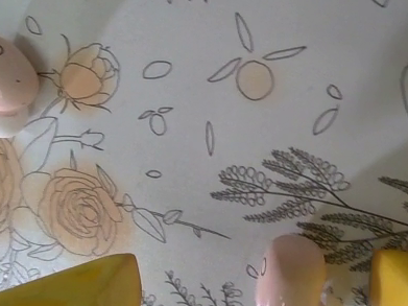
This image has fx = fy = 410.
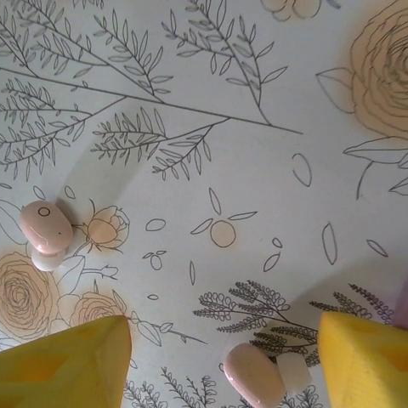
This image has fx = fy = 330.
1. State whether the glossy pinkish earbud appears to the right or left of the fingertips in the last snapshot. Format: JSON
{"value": "left"}
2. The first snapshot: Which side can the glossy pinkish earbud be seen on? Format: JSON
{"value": "right"}
